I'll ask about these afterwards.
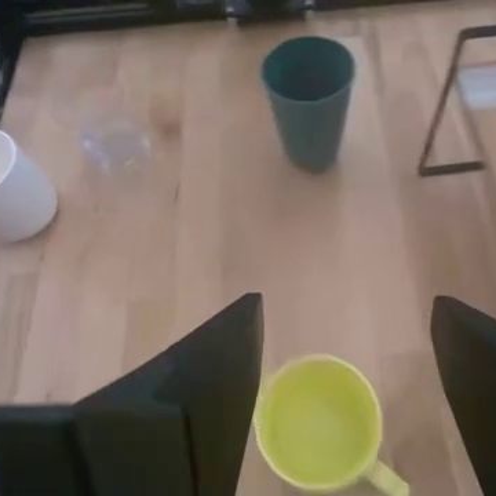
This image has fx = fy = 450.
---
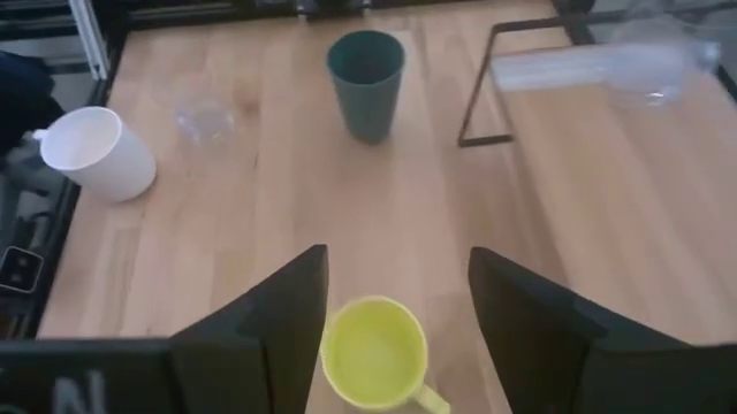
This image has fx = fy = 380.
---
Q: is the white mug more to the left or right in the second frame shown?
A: left
